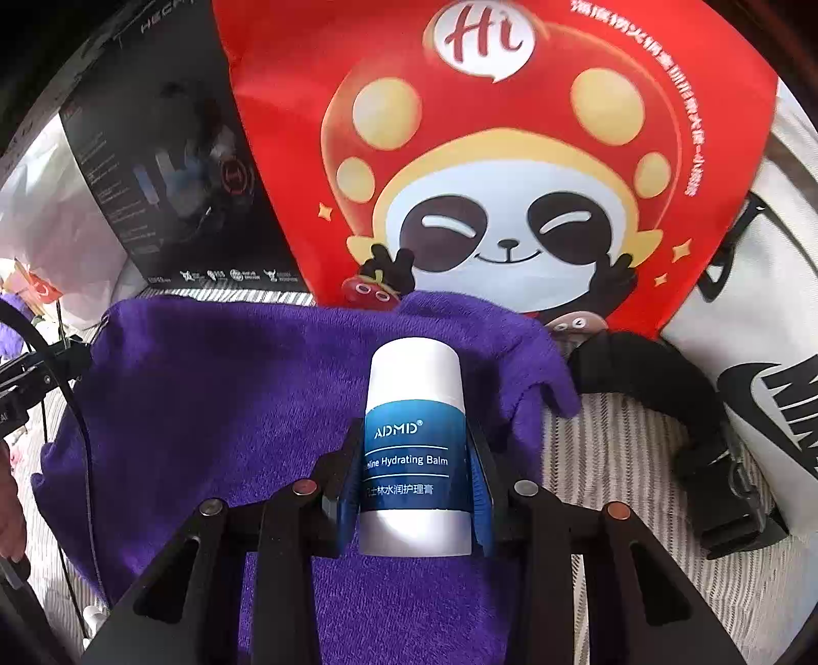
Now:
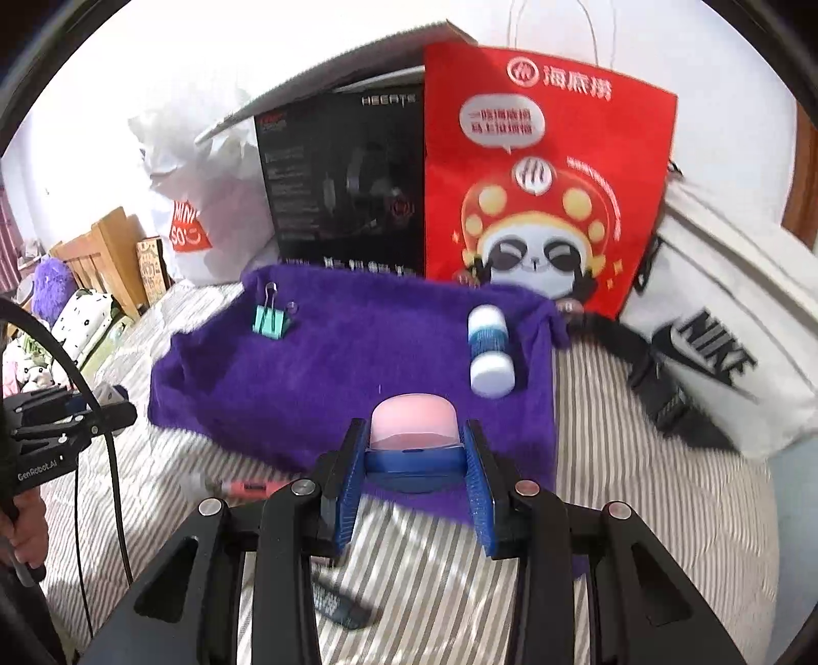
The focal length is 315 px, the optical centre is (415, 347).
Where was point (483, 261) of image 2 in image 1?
[392, 254]
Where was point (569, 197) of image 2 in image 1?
[587, 90]
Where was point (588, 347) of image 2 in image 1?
[612, 396]
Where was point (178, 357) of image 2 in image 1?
[44, 470]
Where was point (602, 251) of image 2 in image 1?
[658, 219]
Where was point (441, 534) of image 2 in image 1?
out of view
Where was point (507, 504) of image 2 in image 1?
on the gripper
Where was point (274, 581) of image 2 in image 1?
on the gripper
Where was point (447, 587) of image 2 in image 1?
out of view
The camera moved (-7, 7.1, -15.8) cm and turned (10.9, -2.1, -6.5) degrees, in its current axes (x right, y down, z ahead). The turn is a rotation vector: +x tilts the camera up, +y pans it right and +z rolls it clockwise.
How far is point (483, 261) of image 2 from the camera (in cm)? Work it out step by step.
Match in image 1: (392, 254)
Lens distortion: small
Corrected for the turn = (392, 254) rotated by (-10.9, 2.1, 6.5) degrees = (411, 315)
Disparity in x = 411 − 483 = -72 px
Pixels from centre = 411 − 415 = -4 px
Depth = (focal length × move right − pixels from centre × move ahead) ÷ disparity = (315 × (-7) − (-4) × (-15.8)) ÷ (-72) = (-2205 − 63.2) ÷ (-72) = -2268.2 ÷ (-72) = 31.5 cm
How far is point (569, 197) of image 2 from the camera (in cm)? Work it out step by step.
Match in image 1: (587, 90)
Lens distortion: too large to triangulate
Depth ≈ 23.6 cm
